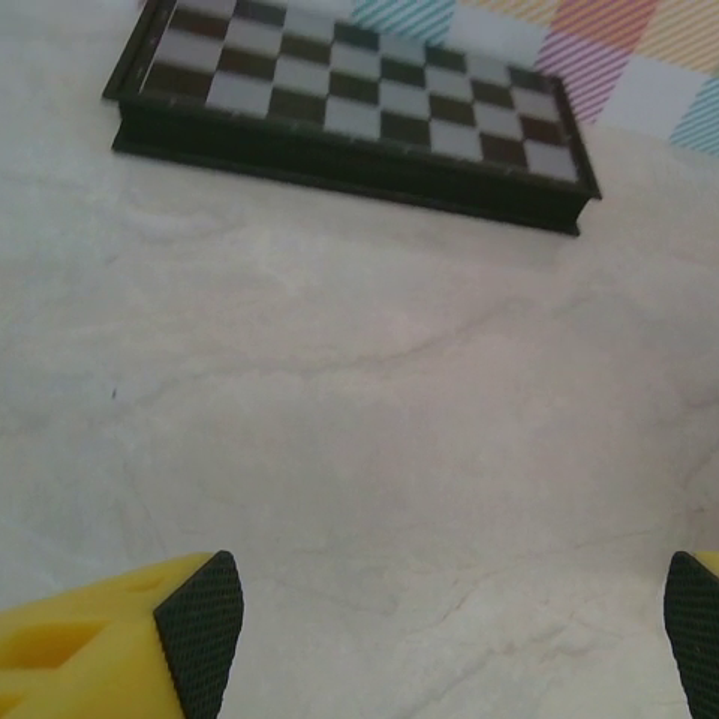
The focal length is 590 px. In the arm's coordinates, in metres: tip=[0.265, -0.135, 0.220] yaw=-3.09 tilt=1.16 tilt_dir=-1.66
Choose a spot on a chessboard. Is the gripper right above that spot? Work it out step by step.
Chessboard: pixel (291, 93)
Spot straight below the gripper: below the image
Offset right in the image ~ -0.074 m
Offset up in the image ~ 0.389 m
Image right, in the arm's axes = (cos(yaw), sin(yaw)) = (cos(-3.09), sin(-3.09)) = (-0.999, -0.052)
Image up, in the arm's axes = (-sin(yaw), cos(yaw)) = (0.052, -0.999)
Move = offset right * image right + offset up * image up = -0.074 * (-0.999, -0.052) + 0.389 * (0.052, -0.999) = (0.094, -0.385) m
Target = tip + move = (0.265, -0.135) + (0.094, -0.385) = (0.359, -0.520) m
Length of the move = sqrt(0.094**2 + (-0.385)**2) = 0.396 m
Lined up (within 0.02 m)? 0.396 >= 0.02, so no
